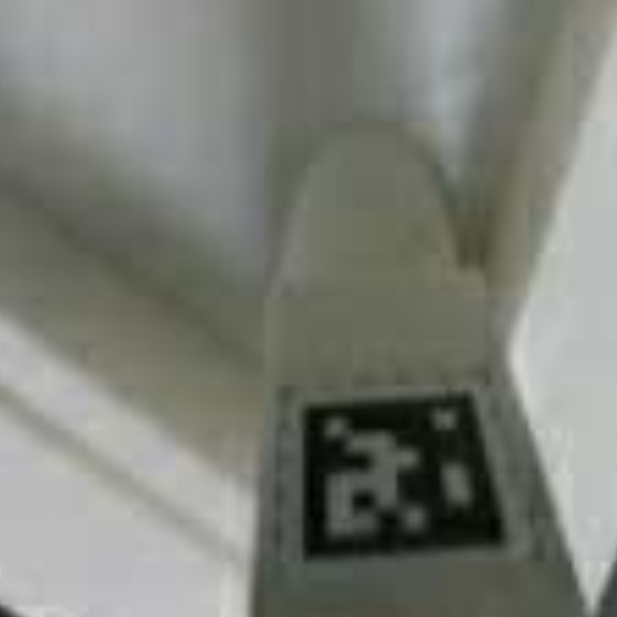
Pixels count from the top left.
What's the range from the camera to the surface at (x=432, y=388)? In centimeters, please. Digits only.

9.6

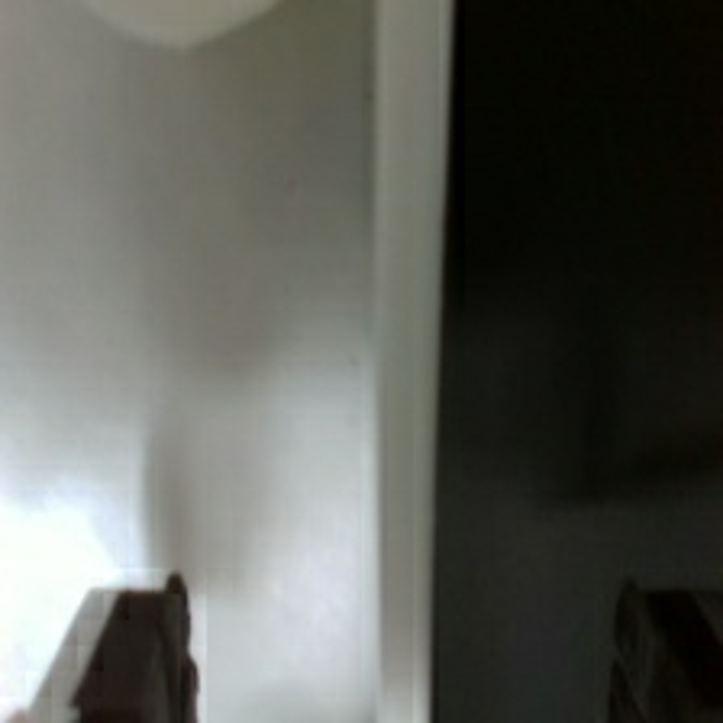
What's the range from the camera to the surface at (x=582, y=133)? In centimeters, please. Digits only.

8.0

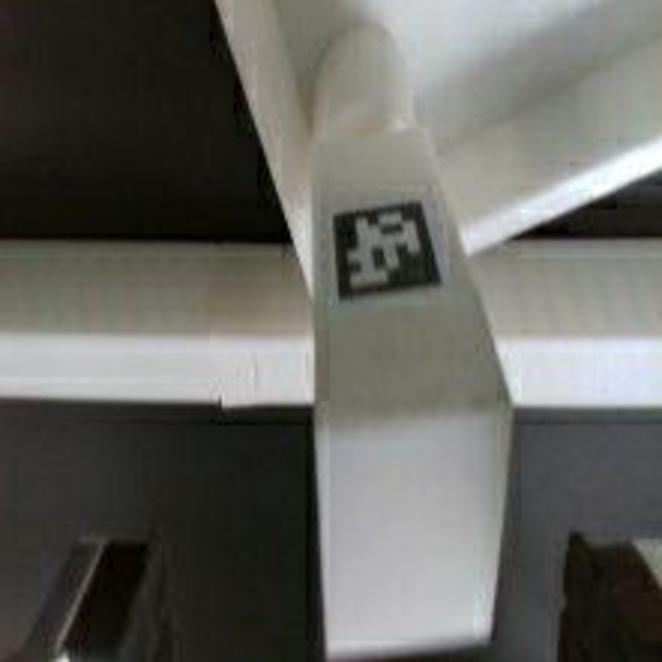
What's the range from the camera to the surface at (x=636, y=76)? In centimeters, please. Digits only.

15.4

